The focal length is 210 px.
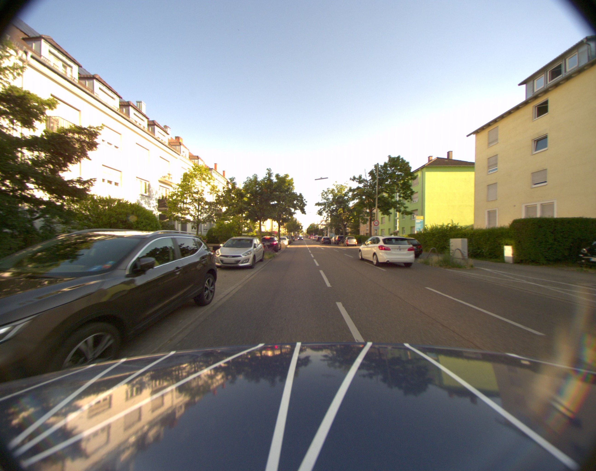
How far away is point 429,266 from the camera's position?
36.1 feet

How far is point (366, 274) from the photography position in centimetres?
877

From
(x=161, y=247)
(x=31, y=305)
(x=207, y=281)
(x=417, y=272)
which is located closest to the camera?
(x=31, y=305)

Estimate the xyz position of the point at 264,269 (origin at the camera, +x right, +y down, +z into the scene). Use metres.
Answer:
(-1.74, 1.59, 10.62)

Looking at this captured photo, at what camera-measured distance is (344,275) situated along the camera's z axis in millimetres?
8567

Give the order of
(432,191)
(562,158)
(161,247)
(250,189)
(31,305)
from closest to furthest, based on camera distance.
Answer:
(31,305) → (161,247) → (250,189) → (562,158) → (432,191)

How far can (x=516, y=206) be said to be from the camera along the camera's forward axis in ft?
59.4

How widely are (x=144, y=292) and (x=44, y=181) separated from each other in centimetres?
669

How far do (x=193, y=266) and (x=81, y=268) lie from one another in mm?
1652

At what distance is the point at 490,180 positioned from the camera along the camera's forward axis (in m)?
20.6

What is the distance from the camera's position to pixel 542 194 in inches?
634

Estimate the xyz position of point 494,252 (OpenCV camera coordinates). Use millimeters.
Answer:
(11244, 863, 12015)

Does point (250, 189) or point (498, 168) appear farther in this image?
point (498, 168)

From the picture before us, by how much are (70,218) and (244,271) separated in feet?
21.3

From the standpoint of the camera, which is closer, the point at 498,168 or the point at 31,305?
the point at 31,305

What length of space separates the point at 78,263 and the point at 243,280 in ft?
16.2

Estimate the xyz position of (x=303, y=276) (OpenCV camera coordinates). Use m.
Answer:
(0.18, 1.56, 8.53)

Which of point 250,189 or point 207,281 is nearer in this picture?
point 207,281

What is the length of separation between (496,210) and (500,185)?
228 cm

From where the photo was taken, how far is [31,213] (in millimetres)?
7048

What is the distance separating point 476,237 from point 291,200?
18065 millimetres

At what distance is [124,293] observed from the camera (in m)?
2.49

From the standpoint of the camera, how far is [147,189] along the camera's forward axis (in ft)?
65.2
